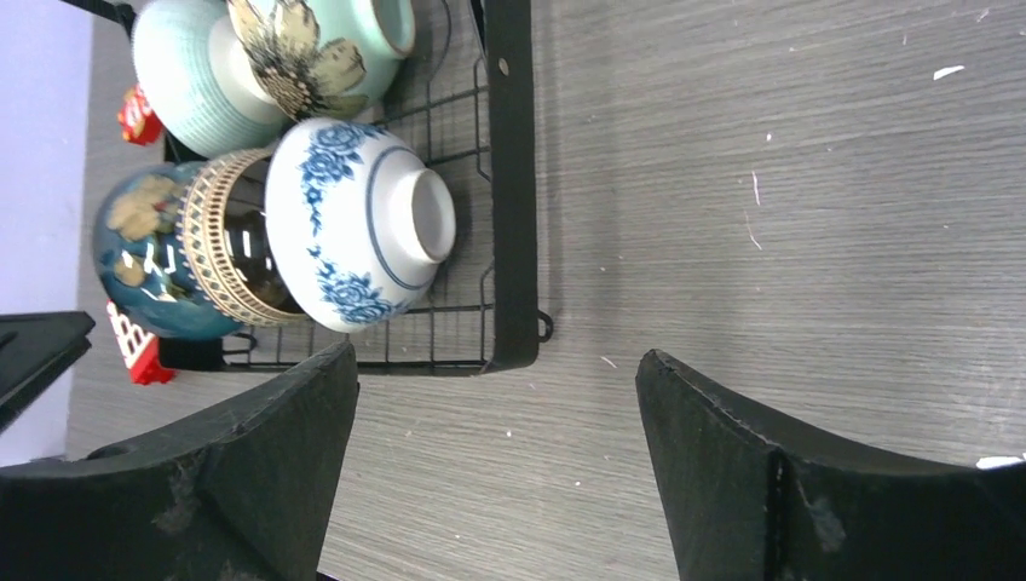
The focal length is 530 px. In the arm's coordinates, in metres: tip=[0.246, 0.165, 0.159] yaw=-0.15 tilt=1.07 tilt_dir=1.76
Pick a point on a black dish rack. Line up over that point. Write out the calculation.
Black dish rack: at (476, 329)
Spot straight below the gripper: (644, 355)
Error right in the picture ≈ -0.104 m
Error up in the picture ≈ 0.016 m
Picture right, in the arm's axes = (cos(yaw), sin(yaw)) = (cos(-0.15), sin(-0.15)) = (0.989, -0.149)
Picture up, in the arm's axes = (-sin(yaw), cos(yaw)) = (0.149, 0.989)
Move = error right × picture right + error up × picture up = -0.104 × (0.989, -0.149) + 0.016 × (0.149, 0.989) = (-0.100, 0.031) m
Target = tip + move = (0.246, 0.165) + (-0.100, 0.031) = (0.146, 0.196) m
Length of the move = √((-0.100)² + 0.031²) = 0.105 m
Lined up before moving (within 0.02 m)? 0.105 ≥ 0.02, so no
